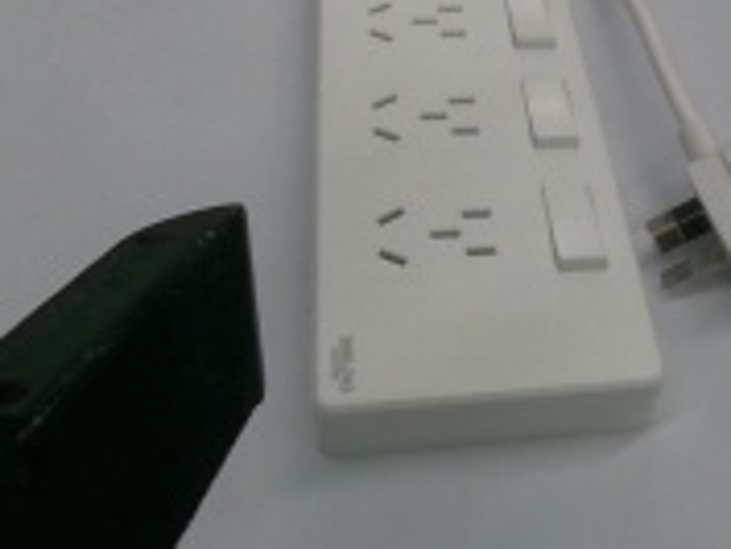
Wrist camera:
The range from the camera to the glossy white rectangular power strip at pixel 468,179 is 252 millimeters.
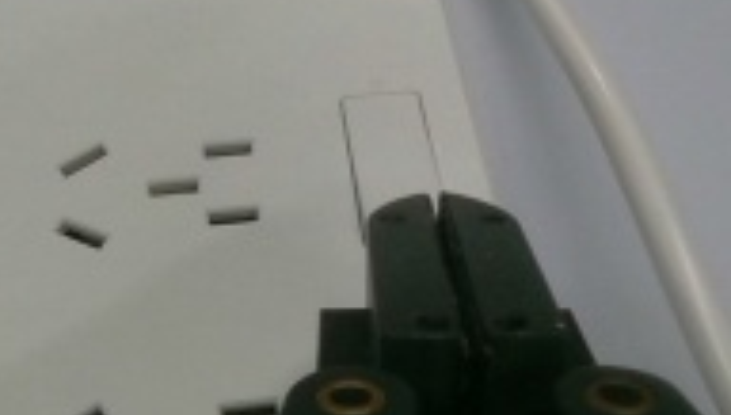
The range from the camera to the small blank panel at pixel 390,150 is 137 millimeters.
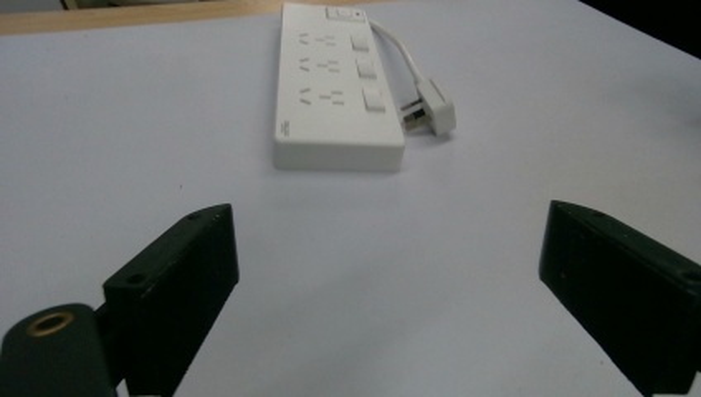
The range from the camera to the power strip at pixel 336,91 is 263 millimeters.
